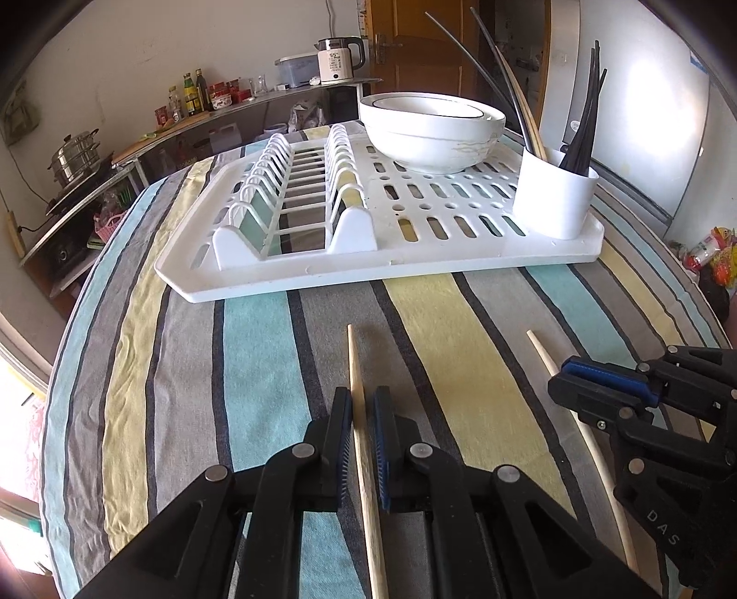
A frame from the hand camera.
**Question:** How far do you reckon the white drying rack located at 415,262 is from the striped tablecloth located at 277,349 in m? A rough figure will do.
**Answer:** 0.09 m

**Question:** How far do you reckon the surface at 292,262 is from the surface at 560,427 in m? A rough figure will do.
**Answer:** 0.18 m

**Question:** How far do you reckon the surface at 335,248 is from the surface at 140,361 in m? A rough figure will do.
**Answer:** 0.16 m

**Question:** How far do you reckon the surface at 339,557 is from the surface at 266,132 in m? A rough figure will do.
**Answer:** 1.61 m

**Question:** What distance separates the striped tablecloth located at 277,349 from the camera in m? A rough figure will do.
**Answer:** 0.15 m

